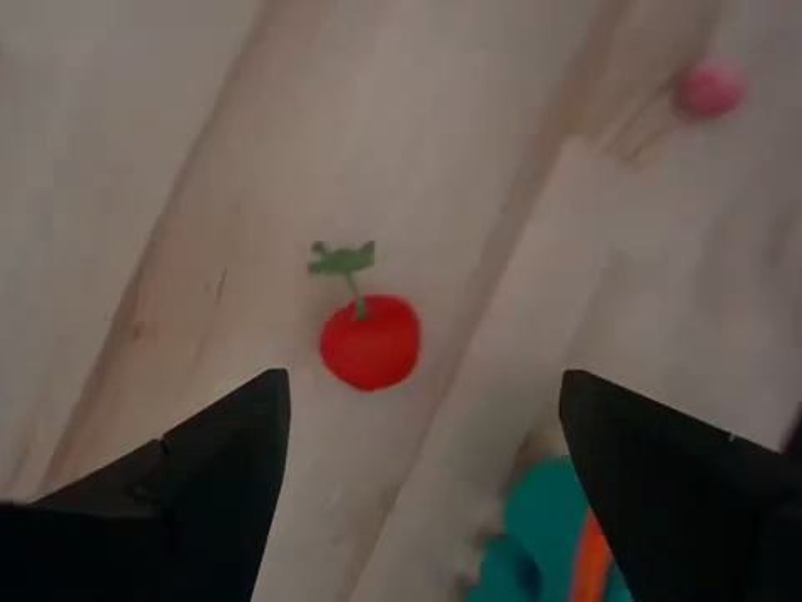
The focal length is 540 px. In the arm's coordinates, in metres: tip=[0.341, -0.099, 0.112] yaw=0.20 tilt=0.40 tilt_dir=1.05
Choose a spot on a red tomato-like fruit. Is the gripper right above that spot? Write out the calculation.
Red tomato-like fruit: pixel (368, 345)
Going straight down, the gripper lands at: (338, 345)
Error right in the image: about 0.010 m
Error up in the image: about 0.000 m
Image right, in the arm's axes = (cos(yaw), sin(yaw)) = (cos(0.20), sin(0.20)) = (0.980, 0.199)
Image up, in the arm's axes = (-sin(yaw), cos(yaw)) = (-0.199, 0.980)
Move = error right * image right + error up * image up = 0.010 * (0.980, 0.199) + 0.000 * (-0.199, 0.980) = (0.010, 0.002) m
Target = tip + move = (0.341, -0.099) + (0.010, 0.002) = (0.351, -0.097) m
Distance to move = sqrt(0.010^2 + 0.002^2) = 0.010 m
Lined up (within 0.02 m)? 0.010 < 0.02, so yes
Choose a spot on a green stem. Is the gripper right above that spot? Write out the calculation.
Green stem: pixel (361, 303)
Going straight down, the gripper lands at: (338, 345)
Error right in the image: about 0.010 m
Error up in the image: about 0.015 m
Image right, in the arm's axes = (cos(yaw), sin(yaw)) = (cos(0.20), sin(0.20)) = (0.980, 0.199)
Image up, in the arm's axes = (-sin(yaw), cos(yaw)) = (-0.199, 0.980)
Move = error right * image right + error up * image up = 0.010 * (0.980, 0.199) + 0.015 * (-0.199, 0.980) = (0.007, 0.017) m
Target = tip + move = (0.341, -0.099) + (0.007, 0.017) = (0.348, -0.082) m
Distance to move = sqrt(0.007^2 + 0.017^2) = 0.018 m
Lined up (within 0.02 m)? 0.018 < 0.02, so yes
